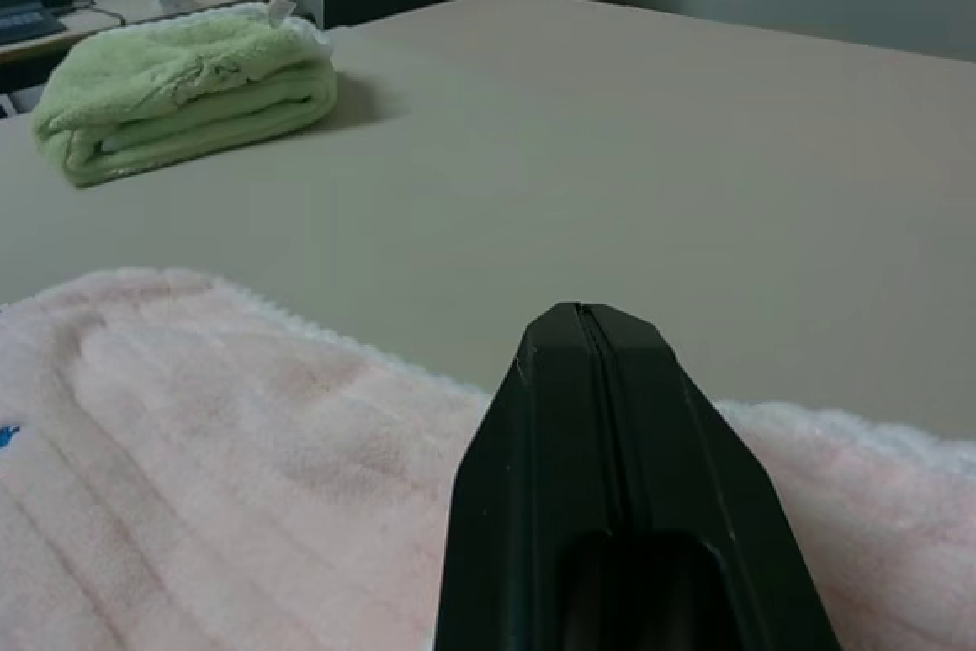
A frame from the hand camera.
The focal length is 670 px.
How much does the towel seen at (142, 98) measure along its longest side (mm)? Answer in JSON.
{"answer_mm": 181}
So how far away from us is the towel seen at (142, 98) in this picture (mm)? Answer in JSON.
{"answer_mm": 389}
